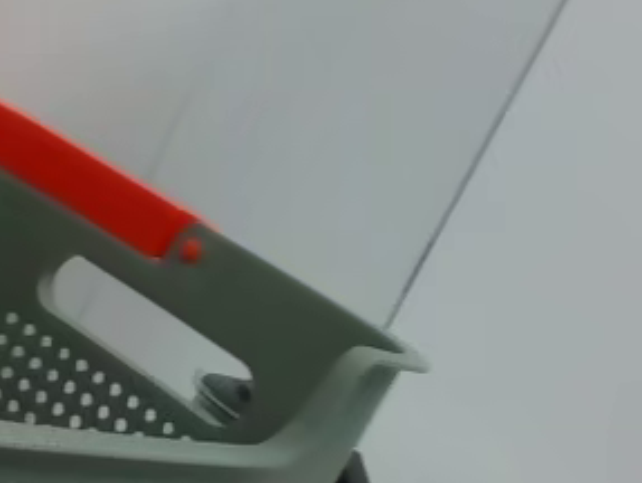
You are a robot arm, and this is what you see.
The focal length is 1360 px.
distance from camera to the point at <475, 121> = 0.974 m.
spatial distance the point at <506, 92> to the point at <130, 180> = 0.514 m.
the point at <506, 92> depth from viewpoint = 0.994 m.
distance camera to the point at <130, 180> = 0.529 m.
